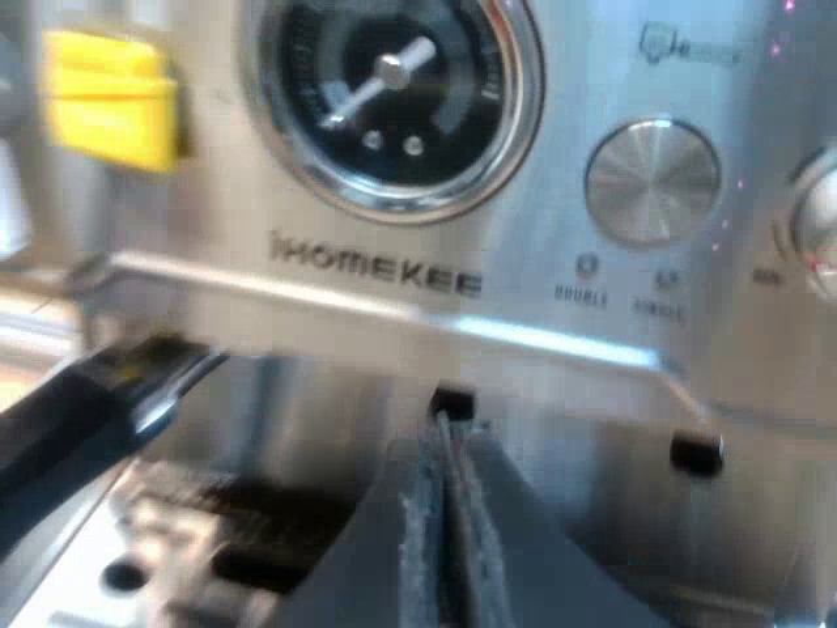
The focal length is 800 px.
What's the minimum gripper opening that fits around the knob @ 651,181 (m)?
around 0.022 meters
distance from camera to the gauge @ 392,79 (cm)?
around 13.3 centimeters
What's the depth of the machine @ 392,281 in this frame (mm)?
around 154 millimeters
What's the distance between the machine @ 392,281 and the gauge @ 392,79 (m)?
around 0.039 meters
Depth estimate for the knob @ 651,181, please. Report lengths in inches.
around 5.2 inches
